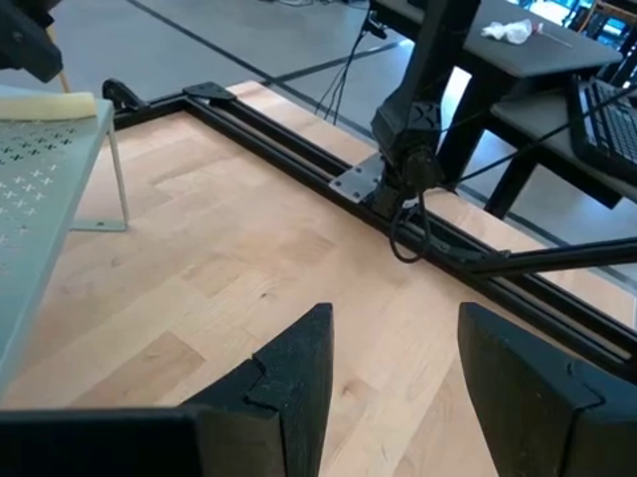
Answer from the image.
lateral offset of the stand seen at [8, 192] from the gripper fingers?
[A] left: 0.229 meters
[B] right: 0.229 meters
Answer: [A] left: 0.229 meters
